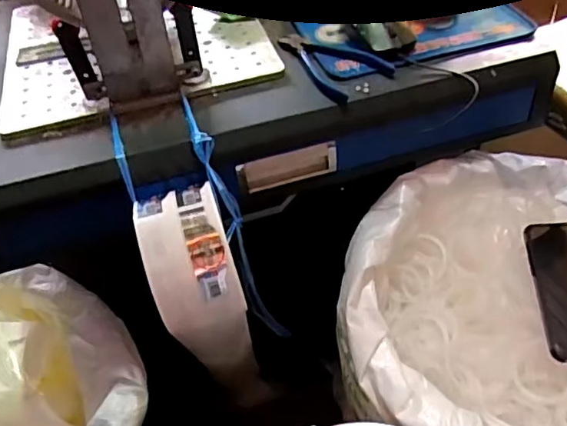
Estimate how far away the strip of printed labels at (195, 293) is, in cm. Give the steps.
Edges: (171, 191), (238, 405)
True size across the view ≈ 23.2 cm
Size in the image = sqrt((238 - 171)^2 + (405 - 191)^2) = 224 px
Focal length ≈ 540 px
Distance from the camera = focal length * true size / size in the image = 540 * 23.2 / 224 = 55.9 cm
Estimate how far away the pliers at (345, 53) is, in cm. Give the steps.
Edges: (277, 43), (394, 74)
True size across the view ≈ 13.3 cm
Size in the image = sqrt((394 - 277)^2 + (74 - 43)^2) = 121 px
Distance from the camera = focal length * true size / size in the image = 540 * 13.3 / 121 = 59.4 cm
